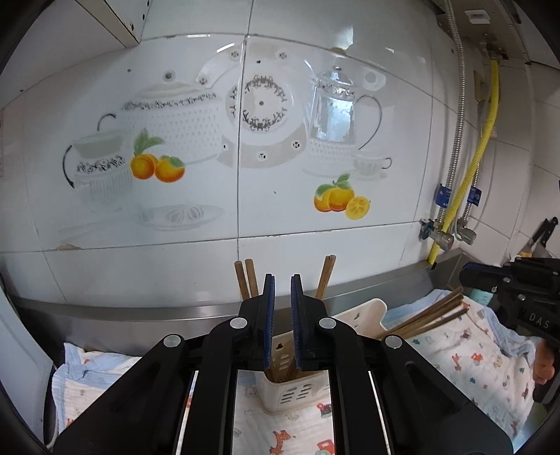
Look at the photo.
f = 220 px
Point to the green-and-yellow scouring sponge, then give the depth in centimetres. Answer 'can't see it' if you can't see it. can't see it
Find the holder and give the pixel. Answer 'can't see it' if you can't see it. (297, 396)
